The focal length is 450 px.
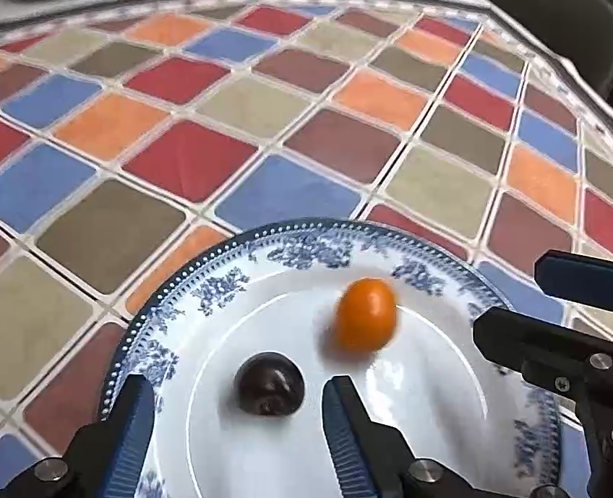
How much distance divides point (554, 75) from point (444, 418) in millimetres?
488

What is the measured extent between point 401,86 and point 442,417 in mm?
287

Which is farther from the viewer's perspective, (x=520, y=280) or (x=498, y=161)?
(x=498, y=161)

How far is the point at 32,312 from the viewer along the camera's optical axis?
0.20m

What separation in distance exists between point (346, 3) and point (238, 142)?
32.0cm

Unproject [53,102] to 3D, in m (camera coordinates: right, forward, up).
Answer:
(-0.200, 0.305, 0.123)

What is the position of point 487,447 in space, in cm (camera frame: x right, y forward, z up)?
(9.0, 18.5, -9.2)

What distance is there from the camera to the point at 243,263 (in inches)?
8.68

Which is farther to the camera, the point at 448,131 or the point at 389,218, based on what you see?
the point at 448,131

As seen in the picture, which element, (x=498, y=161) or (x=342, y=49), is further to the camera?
(x=342, y=49)

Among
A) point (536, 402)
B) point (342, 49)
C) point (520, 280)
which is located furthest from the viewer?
point (342, 49)

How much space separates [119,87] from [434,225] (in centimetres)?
26.3

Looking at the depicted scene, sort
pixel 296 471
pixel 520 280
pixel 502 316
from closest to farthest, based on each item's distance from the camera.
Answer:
pixel 502 316 → pixel 296 471 → pixel 520 280

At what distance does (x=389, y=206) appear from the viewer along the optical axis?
0.908ft

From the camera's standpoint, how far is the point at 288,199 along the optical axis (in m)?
0.27

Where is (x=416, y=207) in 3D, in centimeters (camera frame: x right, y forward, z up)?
(7.0, 27.9, 2.7)

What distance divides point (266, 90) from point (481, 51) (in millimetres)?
298

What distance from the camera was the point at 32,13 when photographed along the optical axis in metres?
0.42

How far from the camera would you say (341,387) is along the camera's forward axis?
0.11 meters

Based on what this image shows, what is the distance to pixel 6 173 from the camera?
0.25 meters

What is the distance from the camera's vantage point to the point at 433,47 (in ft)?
1.46

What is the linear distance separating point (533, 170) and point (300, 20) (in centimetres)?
28.2

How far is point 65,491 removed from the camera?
0.216 ft
